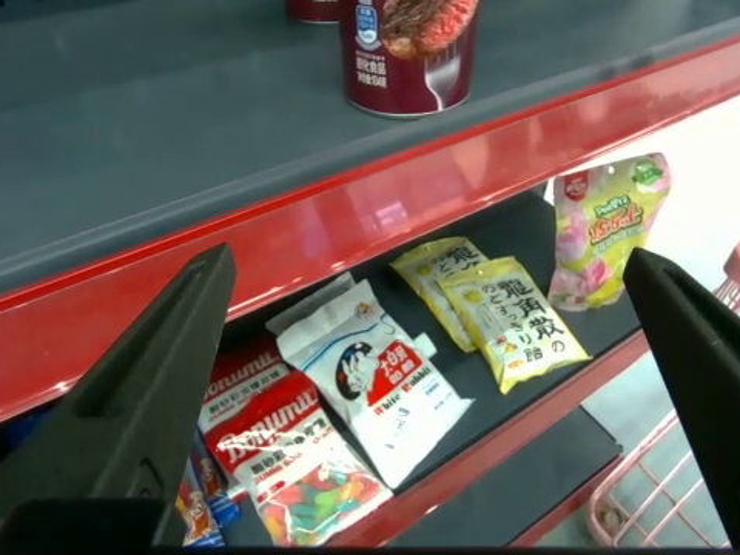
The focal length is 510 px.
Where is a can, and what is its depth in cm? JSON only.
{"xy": [407, 37], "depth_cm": 22.1}
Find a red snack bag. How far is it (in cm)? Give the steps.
Location: (281, 447)
Edges: (250, 496), (339, 435)
Size in pixels = sqrt((339 - 250)^2 + (496 - 435)^2) = 108 px
Physical size: about 10.6 cm
Distance = focal length * physical size / size in pixels = 510 * 10.6 / 108 = 50.1 cm
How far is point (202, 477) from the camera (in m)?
0.527
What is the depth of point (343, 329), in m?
0.622
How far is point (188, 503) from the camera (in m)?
0.493
